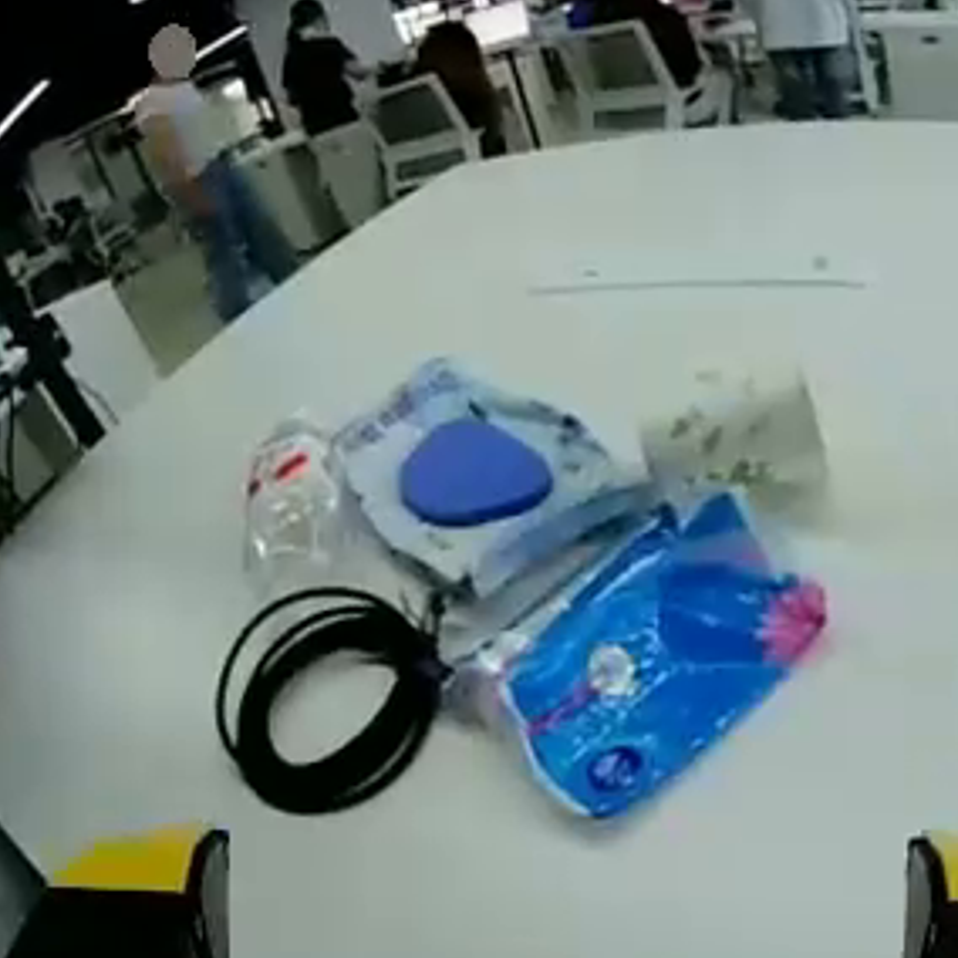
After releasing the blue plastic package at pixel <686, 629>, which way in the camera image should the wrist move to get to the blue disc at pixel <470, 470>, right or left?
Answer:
Left
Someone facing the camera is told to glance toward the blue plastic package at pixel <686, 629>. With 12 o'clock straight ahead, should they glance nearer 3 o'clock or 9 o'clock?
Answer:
9 o'clock
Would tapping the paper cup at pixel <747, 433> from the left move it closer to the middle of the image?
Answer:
No
